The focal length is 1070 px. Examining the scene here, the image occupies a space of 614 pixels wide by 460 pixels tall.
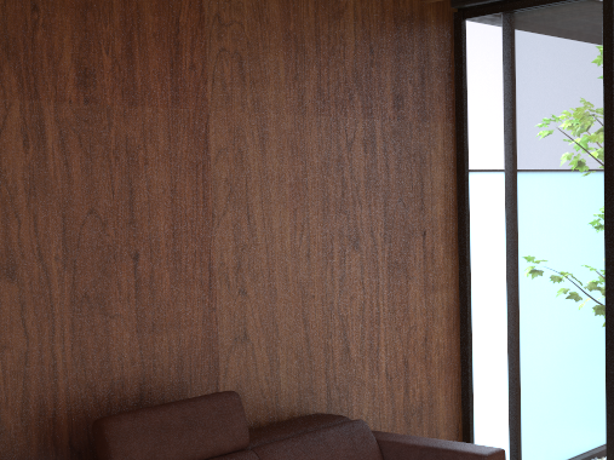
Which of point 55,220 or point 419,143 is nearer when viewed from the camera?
point 55,220

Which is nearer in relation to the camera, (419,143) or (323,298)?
(323,298)

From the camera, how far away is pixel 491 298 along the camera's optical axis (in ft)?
16.9

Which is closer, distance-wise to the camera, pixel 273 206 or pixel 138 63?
pixel 138 63

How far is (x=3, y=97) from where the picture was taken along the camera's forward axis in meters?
3.25

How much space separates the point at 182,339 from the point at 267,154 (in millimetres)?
831

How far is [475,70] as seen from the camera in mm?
5179

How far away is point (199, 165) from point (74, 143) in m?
0.57

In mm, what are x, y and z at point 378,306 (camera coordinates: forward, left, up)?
(4740, -311, -339)

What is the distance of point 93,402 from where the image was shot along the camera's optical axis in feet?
11.5

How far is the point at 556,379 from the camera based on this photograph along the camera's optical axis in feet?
16.3

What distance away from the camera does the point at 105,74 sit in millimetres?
3572

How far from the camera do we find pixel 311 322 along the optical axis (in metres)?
4.38

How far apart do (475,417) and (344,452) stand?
55.5 inches

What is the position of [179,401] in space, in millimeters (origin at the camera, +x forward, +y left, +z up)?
(3548, 425, -573)

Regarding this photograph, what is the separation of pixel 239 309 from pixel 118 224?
673 millimetres

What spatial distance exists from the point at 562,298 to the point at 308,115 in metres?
1.48

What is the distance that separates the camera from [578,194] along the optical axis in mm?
4872

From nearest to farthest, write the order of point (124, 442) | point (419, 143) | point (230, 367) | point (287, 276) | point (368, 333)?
1. point (124, 442)
2. point (230, 367)
3. point (287, 276)
4. point (368, 333)
5. point (419, 143)

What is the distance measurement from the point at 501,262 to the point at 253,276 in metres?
1.49

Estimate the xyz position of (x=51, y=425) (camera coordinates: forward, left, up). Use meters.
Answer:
(3.36, 0.82, -0.63)

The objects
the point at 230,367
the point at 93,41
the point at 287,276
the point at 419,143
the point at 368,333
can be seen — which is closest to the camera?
the point at 93,41

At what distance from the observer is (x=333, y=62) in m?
4.52
